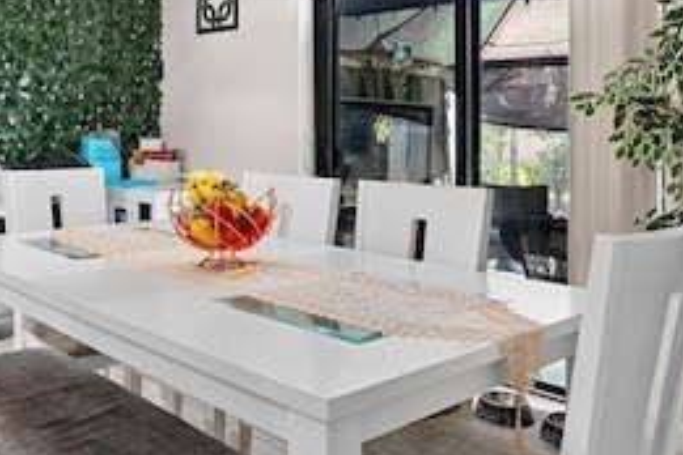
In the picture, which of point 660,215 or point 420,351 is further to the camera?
point 660,215

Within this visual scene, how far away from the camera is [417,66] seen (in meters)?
3.95

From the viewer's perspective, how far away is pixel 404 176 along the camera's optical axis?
4.12m

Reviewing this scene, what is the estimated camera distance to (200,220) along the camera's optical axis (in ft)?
6.87

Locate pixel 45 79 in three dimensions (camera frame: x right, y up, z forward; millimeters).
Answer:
(-1890, 937, 4487)

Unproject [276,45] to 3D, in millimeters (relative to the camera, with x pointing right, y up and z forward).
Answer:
(-398, 1088, 4393)

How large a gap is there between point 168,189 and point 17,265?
2536mm

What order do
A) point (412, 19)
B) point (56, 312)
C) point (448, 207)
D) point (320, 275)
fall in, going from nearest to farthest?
point (56, 312) < point (320, 275) < point (448, 207) < point (412, 19)

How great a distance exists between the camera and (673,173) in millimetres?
2808

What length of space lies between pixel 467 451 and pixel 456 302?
0.31 m

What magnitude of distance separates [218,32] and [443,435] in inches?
138

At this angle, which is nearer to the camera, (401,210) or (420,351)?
(420,351)

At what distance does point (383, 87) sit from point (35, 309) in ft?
8.78

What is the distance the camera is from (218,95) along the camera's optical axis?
15.7 feet

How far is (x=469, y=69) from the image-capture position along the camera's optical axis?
370 centimetres

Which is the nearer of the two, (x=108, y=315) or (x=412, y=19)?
(x=108, y=315)

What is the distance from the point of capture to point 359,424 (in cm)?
129

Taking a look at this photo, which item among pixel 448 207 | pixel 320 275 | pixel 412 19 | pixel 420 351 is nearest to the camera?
pixel 420 351

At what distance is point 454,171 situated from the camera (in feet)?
12.5

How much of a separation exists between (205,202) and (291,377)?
936 mm

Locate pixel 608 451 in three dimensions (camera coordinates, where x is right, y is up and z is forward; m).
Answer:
(0.43, -0.36, 1.45)

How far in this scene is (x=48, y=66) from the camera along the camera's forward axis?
4489 millimetres

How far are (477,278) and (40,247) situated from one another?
1282 millimetres
